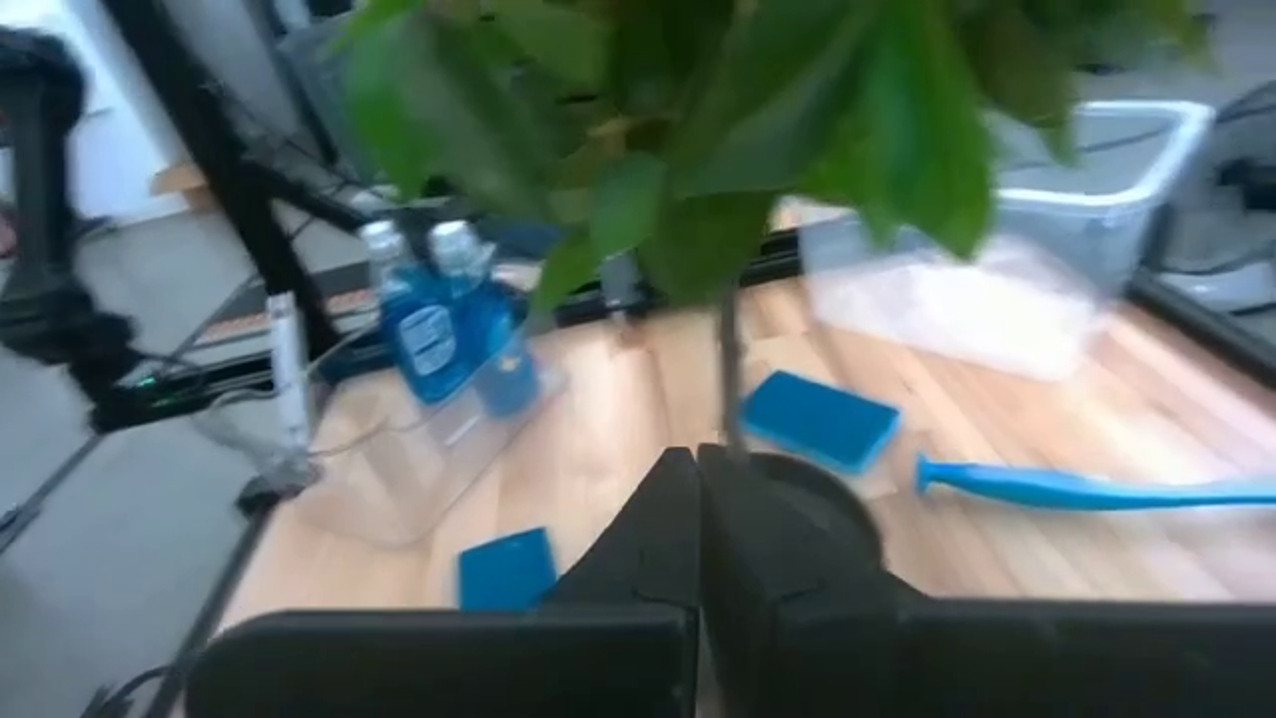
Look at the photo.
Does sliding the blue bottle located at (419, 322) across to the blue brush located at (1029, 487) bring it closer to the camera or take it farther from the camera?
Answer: closer
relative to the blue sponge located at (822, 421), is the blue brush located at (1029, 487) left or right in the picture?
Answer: right
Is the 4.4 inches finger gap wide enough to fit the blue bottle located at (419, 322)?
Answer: yes
